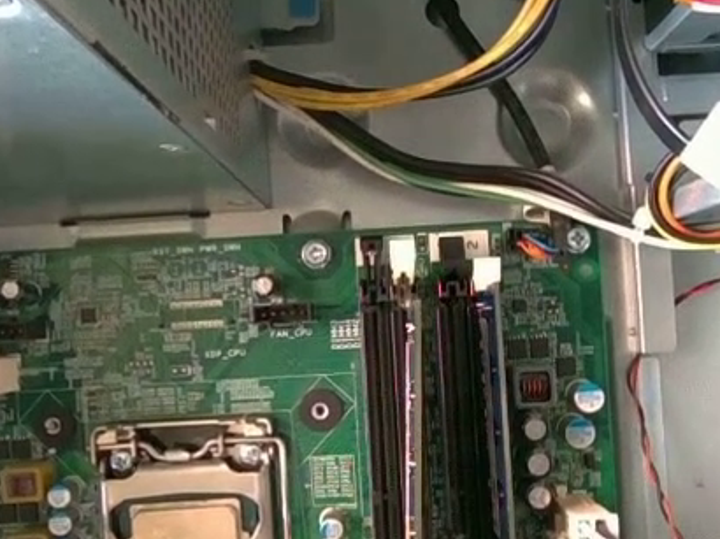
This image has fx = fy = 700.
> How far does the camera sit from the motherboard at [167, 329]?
20 centimeters
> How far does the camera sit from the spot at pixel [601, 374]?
19 centimeters
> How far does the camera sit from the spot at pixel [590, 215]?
18 centimeters
